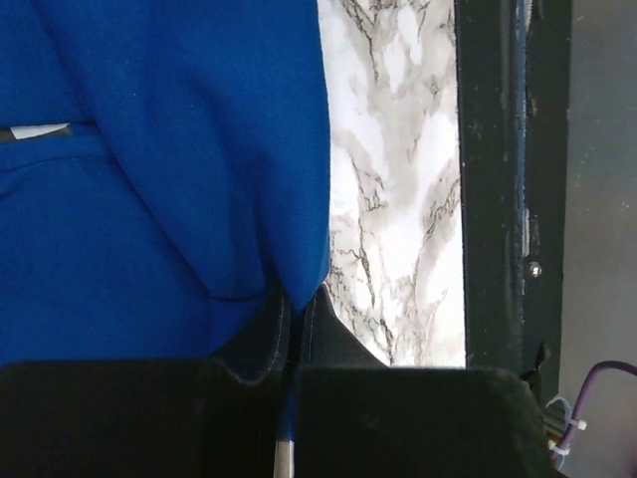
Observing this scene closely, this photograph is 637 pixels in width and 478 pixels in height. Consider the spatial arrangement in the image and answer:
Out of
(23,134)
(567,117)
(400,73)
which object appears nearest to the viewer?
(23,134)

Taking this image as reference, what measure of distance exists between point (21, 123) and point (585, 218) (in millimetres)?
387

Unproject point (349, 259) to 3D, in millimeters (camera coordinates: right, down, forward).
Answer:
(14, 8, 192)

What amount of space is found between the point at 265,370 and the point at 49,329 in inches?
3.52

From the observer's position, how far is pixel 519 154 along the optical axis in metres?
0.265

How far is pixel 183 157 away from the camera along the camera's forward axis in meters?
0.122

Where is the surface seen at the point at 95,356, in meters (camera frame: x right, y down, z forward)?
(-0.075, 0.037, 0.128)

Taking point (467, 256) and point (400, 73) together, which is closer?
point (400, 73)

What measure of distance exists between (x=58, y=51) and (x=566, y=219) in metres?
0.345

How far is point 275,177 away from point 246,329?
4.6 cm

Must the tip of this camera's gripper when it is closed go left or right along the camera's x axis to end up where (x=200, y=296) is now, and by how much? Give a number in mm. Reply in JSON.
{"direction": "left", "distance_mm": 37}

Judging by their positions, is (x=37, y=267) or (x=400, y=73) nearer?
(x=37, y=267)

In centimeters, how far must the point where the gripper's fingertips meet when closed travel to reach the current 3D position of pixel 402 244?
8.3

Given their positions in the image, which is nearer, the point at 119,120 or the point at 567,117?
the point at 119,120

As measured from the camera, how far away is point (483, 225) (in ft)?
0.832

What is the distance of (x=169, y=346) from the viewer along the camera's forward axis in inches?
5.47

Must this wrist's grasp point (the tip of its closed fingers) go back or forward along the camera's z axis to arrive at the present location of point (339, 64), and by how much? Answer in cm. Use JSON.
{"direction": "forward", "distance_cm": 2.3}

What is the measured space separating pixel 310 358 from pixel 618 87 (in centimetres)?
39.6

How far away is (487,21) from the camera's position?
0.226 meters

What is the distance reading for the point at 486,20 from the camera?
0.226m

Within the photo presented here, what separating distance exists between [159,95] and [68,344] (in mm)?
84

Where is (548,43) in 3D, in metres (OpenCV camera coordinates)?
(0.154, -0.136, 0.261)

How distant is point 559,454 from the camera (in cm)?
37.3

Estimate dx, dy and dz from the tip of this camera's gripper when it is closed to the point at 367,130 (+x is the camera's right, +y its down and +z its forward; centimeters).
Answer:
(2.9, -7.3, 3.8)

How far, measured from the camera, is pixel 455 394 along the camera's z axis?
31 mm

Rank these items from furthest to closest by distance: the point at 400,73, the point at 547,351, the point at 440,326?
the point at 547,351
the point at 440,326
the point at 400,73

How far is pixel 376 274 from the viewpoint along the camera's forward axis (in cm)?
20.4
